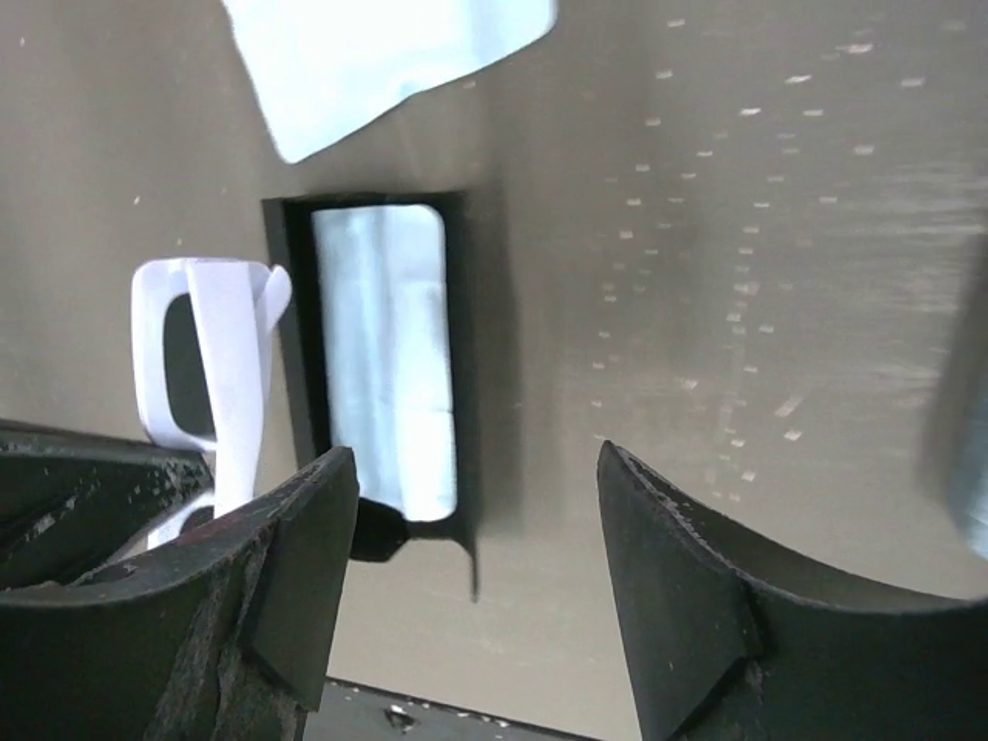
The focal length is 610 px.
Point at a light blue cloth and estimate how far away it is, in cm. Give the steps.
Location: (382, 253)
Edge pixels: (377, 208), (393, 507)
Apparent size = sqrt((393 - 377)**2 + (507 - 208)**2) = 299 px
Real size ~ 13.7 cm
Depth = focal length * real size / apparent size = 610 * 13.7 / 299 = 27.9 cm
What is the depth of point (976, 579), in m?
0.20
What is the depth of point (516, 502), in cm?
27.3
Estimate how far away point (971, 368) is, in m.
0.19
